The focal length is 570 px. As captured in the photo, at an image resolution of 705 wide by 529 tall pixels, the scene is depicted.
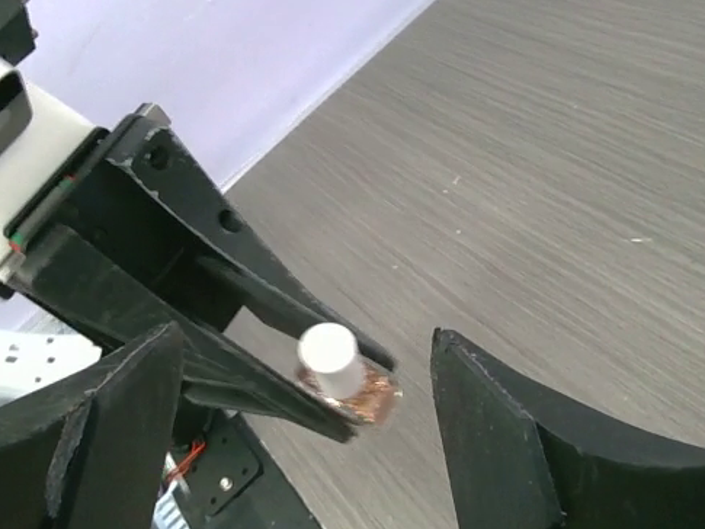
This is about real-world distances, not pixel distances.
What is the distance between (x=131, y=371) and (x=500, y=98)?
2.070 ft

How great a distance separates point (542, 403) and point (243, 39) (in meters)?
0.720

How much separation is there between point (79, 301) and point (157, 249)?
0.142ft

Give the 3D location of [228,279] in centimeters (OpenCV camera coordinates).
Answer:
(-4.7, 0.6, 21.2)

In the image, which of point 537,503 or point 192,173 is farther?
point 192,173

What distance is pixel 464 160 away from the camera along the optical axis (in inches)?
24.99

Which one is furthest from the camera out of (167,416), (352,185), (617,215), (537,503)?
(352,185)

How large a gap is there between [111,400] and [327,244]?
1.793 feet

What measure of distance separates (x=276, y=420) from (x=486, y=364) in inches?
18.10

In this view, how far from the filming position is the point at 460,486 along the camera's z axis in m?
0.119

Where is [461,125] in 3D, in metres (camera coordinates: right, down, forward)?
(0.123, -0.158, 0.662)

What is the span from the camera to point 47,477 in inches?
2.85

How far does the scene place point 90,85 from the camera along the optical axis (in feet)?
2.087

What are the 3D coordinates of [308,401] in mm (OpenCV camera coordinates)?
(-16, 49, 202)

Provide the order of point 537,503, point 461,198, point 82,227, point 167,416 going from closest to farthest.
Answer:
point 537,503
point 167,416
point 82,227
point 461,198

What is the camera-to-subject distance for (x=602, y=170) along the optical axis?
0.569 m

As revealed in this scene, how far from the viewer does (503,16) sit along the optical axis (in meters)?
0.733

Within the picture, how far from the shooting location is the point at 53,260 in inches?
6.58

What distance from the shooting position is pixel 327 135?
73.2 centimetres

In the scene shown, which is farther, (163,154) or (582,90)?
(582,90)

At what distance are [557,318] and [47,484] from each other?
487 millimetres

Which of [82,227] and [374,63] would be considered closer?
[82,227]

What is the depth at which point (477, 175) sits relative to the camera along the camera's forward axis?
24.32 inches
